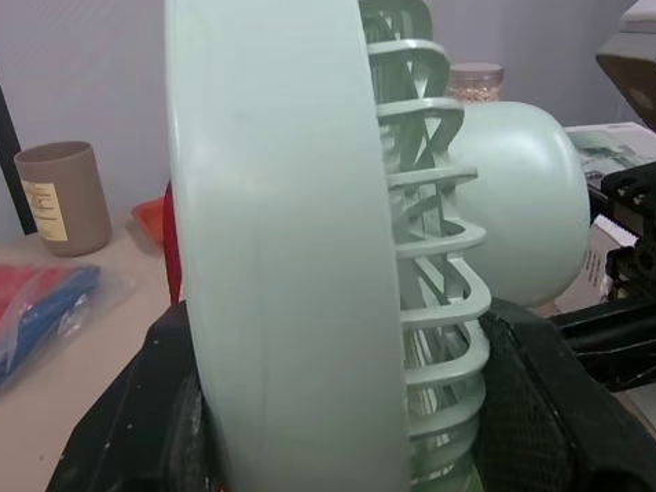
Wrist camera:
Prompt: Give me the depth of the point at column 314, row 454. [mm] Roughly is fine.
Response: 66 millimetres.

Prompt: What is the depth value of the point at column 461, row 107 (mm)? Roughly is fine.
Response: 78 millimetres.

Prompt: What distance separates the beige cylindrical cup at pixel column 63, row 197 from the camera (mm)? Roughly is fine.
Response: 501 millimetres.

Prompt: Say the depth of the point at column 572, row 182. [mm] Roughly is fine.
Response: 122 millimetres.

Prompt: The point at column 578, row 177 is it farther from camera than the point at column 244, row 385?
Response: Yes.

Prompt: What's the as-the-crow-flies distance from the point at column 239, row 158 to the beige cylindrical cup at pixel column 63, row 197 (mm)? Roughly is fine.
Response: 498 millimetres.

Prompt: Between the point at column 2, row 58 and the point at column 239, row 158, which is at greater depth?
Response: The point at column 2, row 58.

